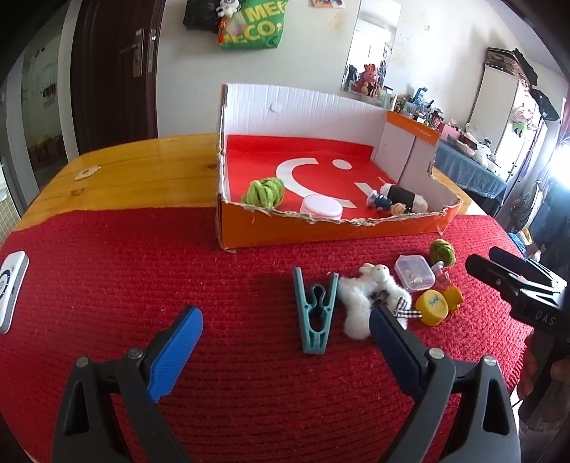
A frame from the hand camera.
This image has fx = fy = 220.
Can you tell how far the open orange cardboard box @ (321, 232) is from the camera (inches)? 6.6
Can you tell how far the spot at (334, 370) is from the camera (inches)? 4.5
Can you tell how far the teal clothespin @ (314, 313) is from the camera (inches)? 5.3
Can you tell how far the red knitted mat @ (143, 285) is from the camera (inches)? 5.2
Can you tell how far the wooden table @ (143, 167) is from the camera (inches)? 10.3
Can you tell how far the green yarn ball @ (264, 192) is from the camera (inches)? 6.9
